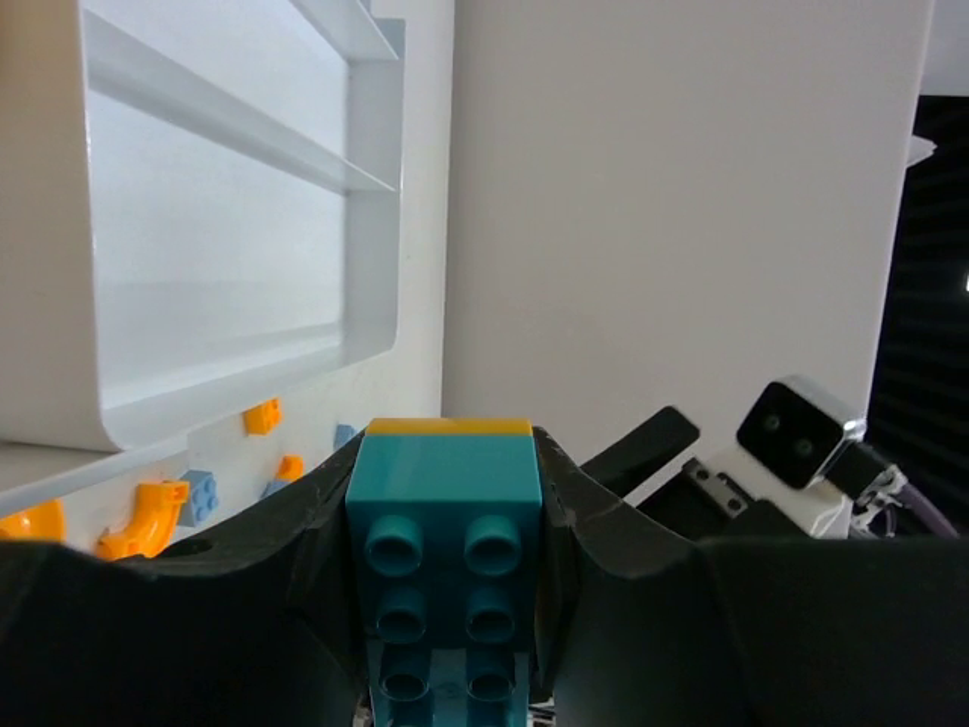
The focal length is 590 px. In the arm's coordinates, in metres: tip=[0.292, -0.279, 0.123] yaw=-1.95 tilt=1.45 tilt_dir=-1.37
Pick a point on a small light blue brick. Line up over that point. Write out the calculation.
Small light blue brick: pixel (203, 499)
Going straight down, the gripper lands at: (161, 419)
Gap right in the picture ≈ 0.051 m
Gap up in the picture ≈ -0.056 m
Picture right, in the arm's axes = (cos(yaw), sin(yaw)) = (cos(-1.95), sin(-1.95)) = (-0.370, -0.929)
Picture up, in the arm's axes = (-sin(yaw), cos(yaw)) = (0.929, -0.370)
Move = gap right × picture right + gap up × picture up = 0.051 × (-0.370, -0.929) + (-0.056) × (0.929, -0.370) = (-0.071, -0.027) m
Goal = tip + move = (0.292, -0.279) + (-0.071, -0.027) = (0.221, -0.306) m
Length of the move = √((-0.071)² + (-0.027)²) = 0.076 m
Lined up to begin with (within 0.02 m)? 0.076 ≥ 0.02, so no
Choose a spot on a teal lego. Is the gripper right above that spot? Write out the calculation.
Teal lego: pixel (445, 491)
Going straight down, the gripper lands at: (161, 419)
Gap right in the picture ≈ -0.048 m (as if seen from straight overhead; perspective puts the point's pixel right of the landing spot)
Gap up in the picture ≈ 0.012 m (as if seen from straight overhead; perspective puts the point's pixel below the landing spot)
Picture right, in the arm's axes = (cos(yaw), sin(yaw)) = (cos(-1.95), sin(-1.95)) = (-0.370, -0.929)
Picture up, in the arm's axes = (-sin(yaw), cos(yaw)) = (0.929, -0.370)
Move = gap right × picture right + gap up × picture up = -0.048 × (-0.370, -0.929) + 0.012 × (0.929, -0.370) = (0.029, 0.040) m
Goal = tip + move = (0.292, -0.279) + (0.029, 0.040) = (0.321, -0.239) m
Length of the move = √(0.029² + 0.040²) = 0.049 m
Lined up (within 0.02 m)? 0.049 ≥ 0.02, so no
